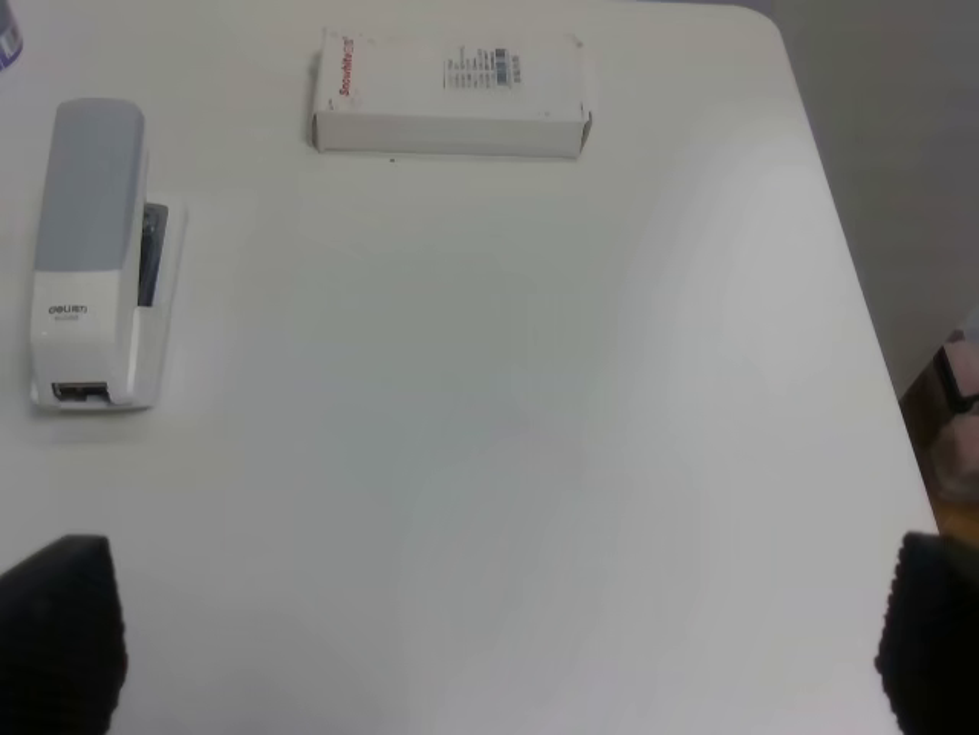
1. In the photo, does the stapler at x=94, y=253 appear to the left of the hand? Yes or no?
yes
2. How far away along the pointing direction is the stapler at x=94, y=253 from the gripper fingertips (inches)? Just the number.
11.4
